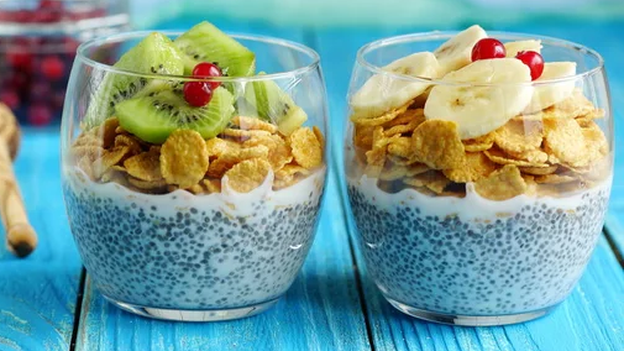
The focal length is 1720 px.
sensor-to-banana slice @ <482, 95> distance:
52 centimetres
dist the glass jar @ <478, 176> to the green kiwi fruit @ <173, 114>:
9 centimetres
estimated depth of the jar of red berries @ <26, 37>:
80 centimetres
